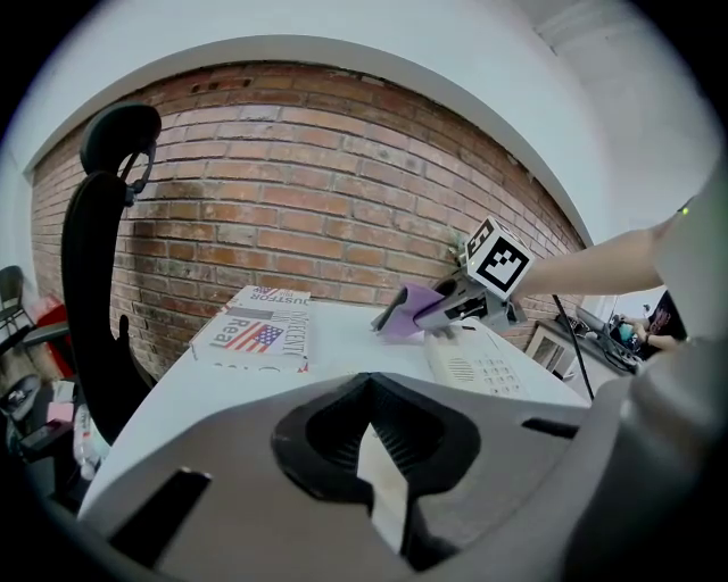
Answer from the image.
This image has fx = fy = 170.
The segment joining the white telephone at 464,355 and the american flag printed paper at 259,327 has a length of 34.7 cm.
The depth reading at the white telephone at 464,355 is 26.3 cm.
